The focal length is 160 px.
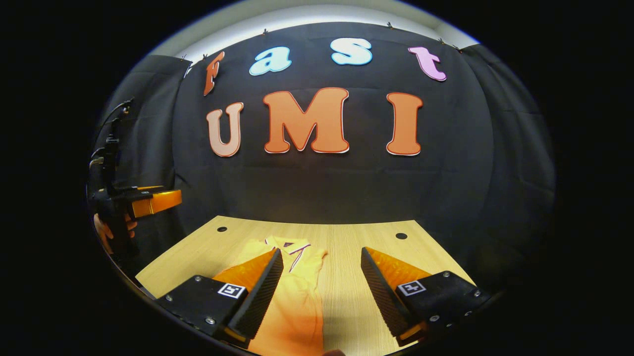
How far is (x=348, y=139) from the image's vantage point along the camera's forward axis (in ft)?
1.966

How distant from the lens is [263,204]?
74.3 cm

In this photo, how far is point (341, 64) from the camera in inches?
19.16

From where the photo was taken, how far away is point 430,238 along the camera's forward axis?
1.583 ft

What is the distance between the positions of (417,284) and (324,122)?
2.047 ft

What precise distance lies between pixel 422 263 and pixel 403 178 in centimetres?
41.8

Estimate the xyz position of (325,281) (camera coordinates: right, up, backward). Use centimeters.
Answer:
(1.9, -29.9, -34.3)

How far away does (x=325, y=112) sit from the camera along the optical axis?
22.50 inches

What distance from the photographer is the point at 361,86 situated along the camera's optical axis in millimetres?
516

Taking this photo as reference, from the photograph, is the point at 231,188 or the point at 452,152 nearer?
the point at 452,152

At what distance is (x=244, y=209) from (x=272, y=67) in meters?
0.821

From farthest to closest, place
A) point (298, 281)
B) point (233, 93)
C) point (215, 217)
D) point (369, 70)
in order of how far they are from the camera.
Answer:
point (215, 217) → point (233, 93) → point (369, 70) → point (298, 281)

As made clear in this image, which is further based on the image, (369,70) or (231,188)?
(231,188)

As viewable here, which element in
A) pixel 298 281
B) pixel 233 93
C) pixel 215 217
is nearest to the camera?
pixel 298 281

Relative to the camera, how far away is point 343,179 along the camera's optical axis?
659 mm

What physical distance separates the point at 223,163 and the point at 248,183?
0.602 ft

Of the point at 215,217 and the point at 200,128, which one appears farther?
the point at 215,217

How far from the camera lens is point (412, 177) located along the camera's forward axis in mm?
621

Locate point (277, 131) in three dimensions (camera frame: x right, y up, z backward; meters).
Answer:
(-0.169, 0.239, -0.614)

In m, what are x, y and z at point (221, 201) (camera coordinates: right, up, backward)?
(-0.533, -0.123, -0.754)

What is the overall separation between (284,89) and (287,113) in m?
0.132

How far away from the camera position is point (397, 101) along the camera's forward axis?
515 mm

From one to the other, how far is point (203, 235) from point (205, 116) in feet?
2.217
